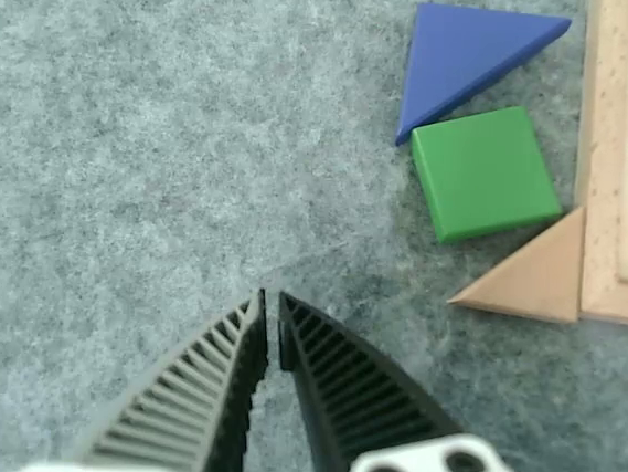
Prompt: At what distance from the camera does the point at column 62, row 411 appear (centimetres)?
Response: 14.6

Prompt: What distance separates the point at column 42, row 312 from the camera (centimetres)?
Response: 15.3

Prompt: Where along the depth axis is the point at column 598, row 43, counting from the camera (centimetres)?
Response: 15.7

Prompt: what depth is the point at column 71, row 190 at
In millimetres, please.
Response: 163

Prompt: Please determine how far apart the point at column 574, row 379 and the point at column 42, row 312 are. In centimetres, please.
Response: 15.8

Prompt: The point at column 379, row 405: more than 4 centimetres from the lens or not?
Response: yes

